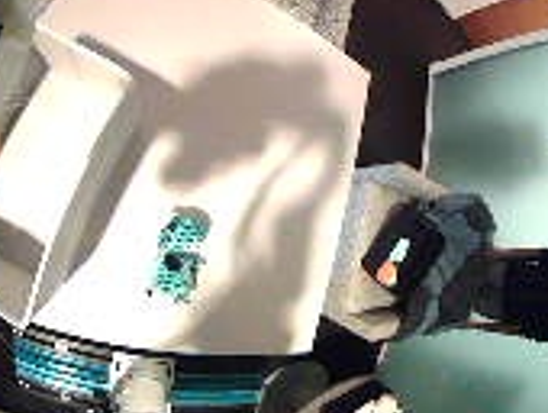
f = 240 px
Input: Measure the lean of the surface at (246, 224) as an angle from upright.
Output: 90 degrees
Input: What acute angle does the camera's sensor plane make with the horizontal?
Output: 27 degrees
